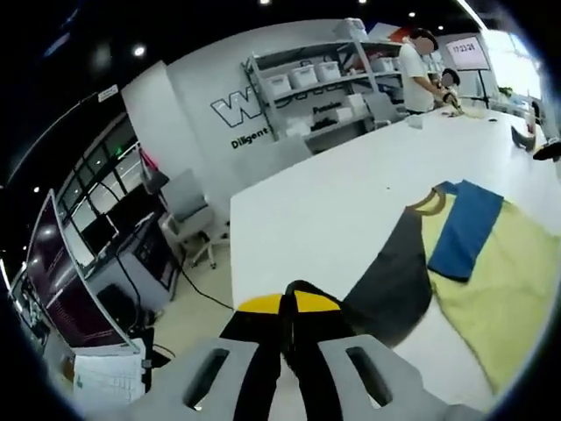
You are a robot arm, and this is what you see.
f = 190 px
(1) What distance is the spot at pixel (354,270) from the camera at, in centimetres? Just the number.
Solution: 30.5
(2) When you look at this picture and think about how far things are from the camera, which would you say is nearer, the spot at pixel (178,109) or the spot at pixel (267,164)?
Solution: spot at pixel (267,164)
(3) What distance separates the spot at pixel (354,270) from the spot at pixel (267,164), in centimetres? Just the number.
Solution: 86.1
